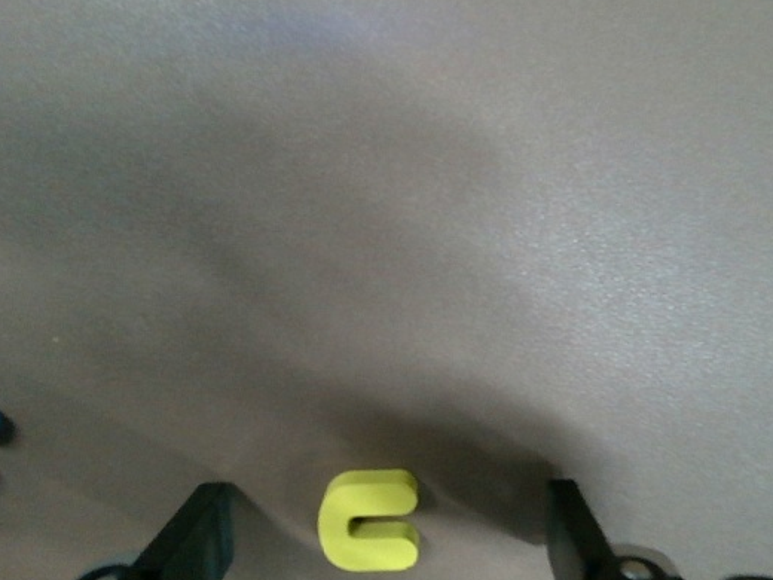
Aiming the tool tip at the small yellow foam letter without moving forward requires 0.6cm to the left and 0.1cm down.
